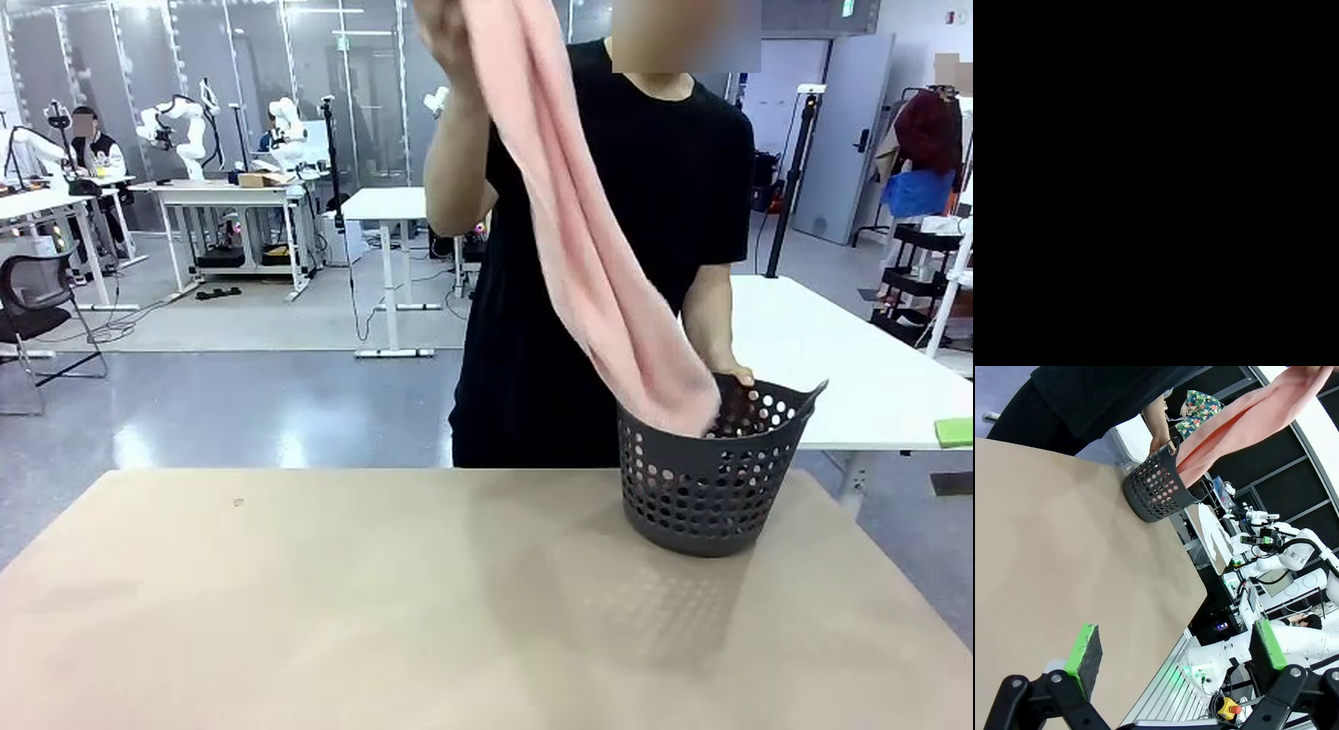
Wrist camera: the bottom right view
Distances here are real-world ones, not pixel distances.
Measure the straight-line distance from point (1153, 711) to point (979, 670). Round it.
About 2 ft.
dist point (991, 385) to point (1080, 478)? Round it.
About 7 ft.
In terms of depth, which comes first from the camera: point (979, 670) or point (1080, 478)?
Point (979, 670).
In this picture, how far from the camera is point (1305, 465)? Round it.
About 13 ft.
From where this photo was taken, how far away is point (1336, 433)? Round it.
About 12 ft.
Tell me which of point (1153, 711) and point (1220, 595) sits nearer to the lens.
Point (1153, 711).
